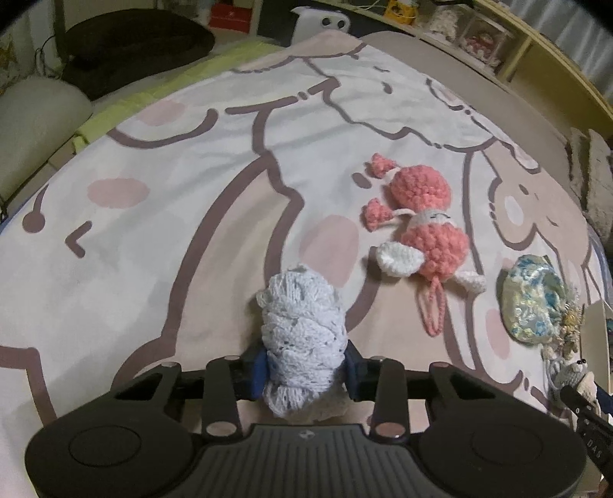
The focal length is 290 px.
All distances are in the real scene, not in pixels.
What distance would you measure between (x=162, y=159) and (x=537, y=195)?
560 mm

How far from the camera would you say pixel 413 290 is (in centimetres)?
20.8

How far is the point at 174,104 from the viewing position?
216 mm

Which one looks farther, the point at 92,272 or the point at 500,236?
the point at 500,236

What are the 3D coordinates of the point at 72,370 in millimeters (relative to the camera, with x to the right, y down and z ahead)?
(-133, 51, 116)

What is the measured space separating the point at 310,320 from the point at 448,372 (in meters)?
0.064

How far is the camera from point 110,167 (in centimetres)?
16.8

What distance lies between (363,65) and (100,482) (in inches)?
21.57

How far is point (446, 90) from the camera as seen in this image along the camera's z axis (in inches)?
16.96

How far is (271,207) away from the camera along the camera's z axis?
20.0 cm

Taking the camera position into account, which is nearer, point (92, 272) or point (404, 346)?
point (92, 272)

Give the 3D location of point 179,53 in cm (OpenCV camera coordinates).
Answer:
(-41.2, -74.0, 64.3)

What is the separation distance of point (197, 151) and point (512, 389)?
34.4 centimetres

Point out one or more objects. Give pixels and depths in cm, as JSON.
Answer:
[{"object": "bed", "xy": [153, 238], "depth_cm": 16.2}]

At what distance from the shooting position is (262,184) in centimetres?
20.5

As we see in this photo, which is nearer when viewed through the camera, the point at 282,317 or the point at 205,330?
the point at 282,317

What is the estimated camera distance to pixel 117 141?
0.584 feet

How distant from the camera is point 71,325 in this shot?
125mm
